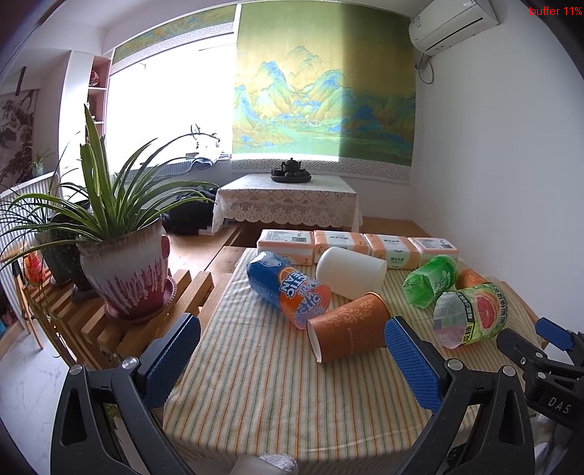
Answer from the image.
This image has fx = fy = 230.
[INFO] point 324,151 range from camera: 162.5 cm.
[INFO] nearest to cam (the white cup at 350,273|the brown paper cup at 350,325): The brown paper cup.
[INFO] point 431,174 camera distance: 143.6 cm.
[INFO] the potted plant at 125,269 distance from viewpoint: 23.7 cm.
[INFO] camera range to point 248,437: 15.0 cm.
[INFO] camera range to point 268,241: 43.7 cm.
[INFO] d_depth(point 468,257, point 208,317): 72.3 cm.
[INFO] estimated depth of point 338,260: 33.6 cm.
